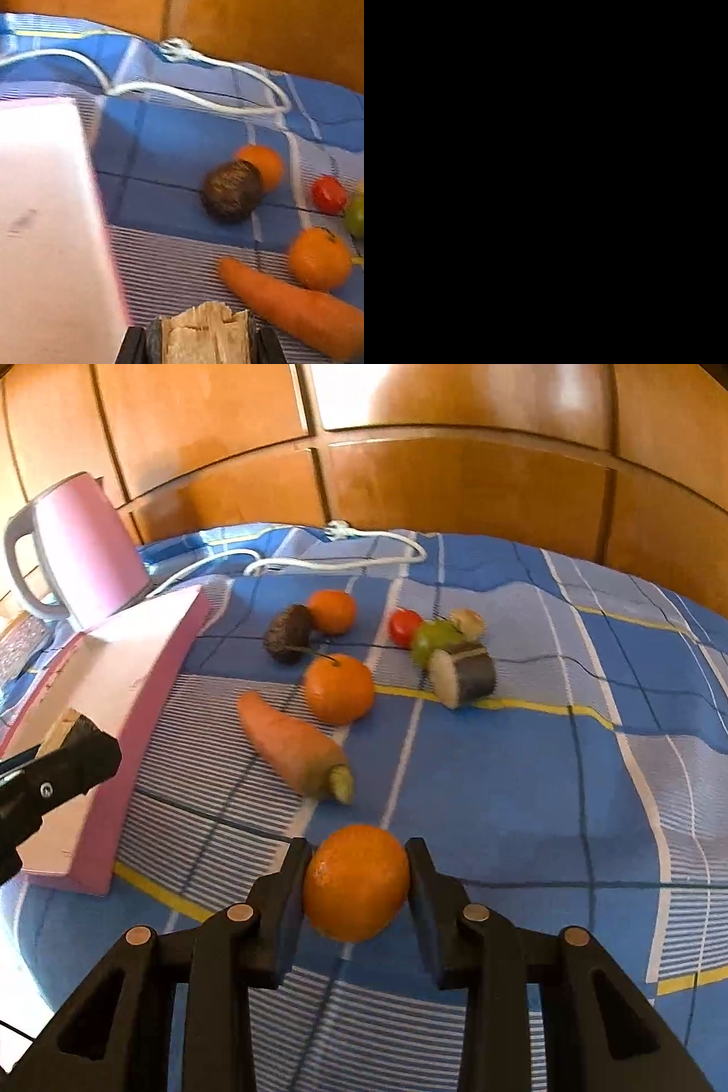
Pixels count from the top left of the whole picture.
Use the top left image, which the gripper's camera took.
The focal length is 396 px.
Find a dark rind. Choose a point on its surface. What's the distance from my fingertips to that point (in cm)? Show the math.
Where the fingertips would meet: at (197, 336), depth ≈ 13.1 cm
Dark rind: at (205, 358), depth ≈ 10.3 cm
Ahead = object depth - fingertip depth = 10.3 - 13.1 = -2.8 cm
Right of the fingertips ≈ 0.2 cm
Down from the fingertips ≈ -0.1 cm
Total distance = √(ahead² + right² + down²) = √((-2.8)² + 0.2² + (-0.1)²) = 2.8 cm
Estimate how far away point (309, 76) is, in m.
0.49
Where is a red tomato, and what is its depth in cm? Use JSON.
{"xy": [329, 193], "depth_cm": 28.4}
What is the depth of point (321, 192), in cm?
28.6
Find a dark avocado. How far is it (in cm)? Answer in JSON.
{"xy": [231, 191], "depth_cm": 25.2}
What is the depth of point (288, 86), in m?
0.45
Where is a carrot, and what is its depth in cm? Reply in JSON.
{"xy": [299, 311], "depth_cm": 19.5}
